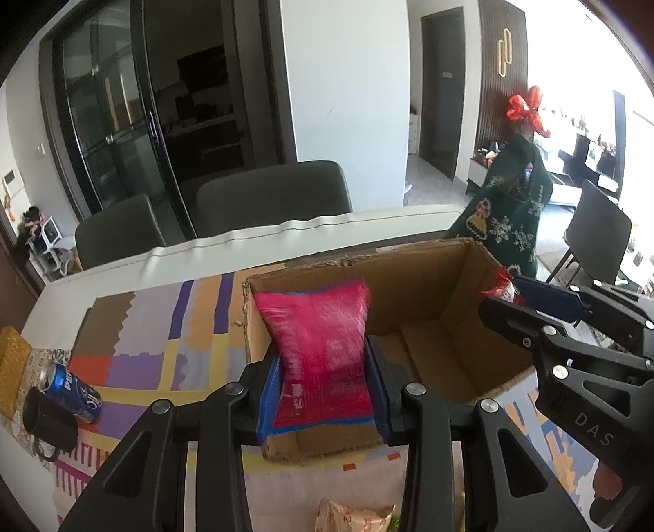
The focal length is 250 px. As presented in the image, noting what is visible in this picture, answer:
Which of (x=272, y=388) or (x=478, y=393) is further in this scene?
(x=478, y=393)

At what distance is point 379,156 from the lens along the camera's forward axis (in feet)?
3.942

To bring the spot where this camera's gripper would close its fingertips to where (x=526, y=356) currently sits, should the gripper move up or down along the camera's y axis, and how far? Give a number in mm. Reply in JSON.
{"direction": "down", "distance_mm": 37}

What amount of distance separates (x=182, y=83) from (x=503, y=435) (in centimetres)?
377.9

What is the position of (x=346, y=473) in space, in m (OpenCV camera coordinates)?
(0.024, 0.204, 0.204)

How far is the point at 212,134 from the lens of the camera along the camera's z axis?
2.487 metres

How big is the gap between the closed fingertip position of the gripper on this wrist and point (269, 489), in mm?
206

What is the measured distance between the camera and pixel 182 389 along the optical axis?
279 millimetres

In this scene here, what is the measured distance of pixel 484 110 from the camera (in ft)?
5.133

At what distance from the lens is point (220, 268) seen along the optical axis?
454mm

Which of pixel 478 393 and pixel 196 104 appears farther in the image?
pixel 196 104

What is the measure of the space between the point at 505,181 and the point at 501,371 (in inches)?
9.41

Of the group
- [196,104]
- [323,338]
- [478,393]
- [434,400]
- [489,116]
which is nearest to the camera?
[434,400]

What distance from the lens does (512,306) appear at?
0.319ft

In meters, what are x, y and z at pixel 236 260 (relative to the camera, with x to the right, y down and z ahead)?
(-0.171, -0.035, 0.469)

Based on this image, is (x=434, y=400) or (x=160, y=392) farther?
(x=160, y=392)

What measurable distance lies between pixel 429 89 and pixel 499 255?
3332 millimetres

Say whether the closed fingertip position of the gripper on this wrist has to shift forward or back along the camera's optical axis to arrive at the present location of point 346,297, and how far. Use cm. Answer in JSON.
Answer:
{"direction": "back", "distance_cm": 1.9}

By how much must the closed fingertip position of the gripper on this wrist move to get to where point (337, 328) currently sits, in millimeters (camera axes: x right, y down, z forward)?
(6, -14, -29)

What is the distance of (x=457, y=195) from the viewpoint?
2165 millimetres

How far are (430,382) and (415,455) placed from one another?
0.810ft

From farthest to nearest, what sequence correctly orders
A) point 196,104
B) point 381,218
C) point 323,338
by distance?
point 196,104, point 381,218, point 323,338

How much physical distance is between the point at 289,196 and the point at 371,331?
1.262ft

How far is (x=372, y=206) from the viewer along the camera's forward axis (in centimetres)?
141.5

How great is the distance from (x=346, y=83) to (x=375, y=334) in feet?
3.736

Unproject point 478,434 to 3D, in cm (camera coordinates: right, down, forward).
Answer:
(4.7, 4.7, 5.4)

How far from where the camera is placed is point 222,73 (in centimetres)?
217.4
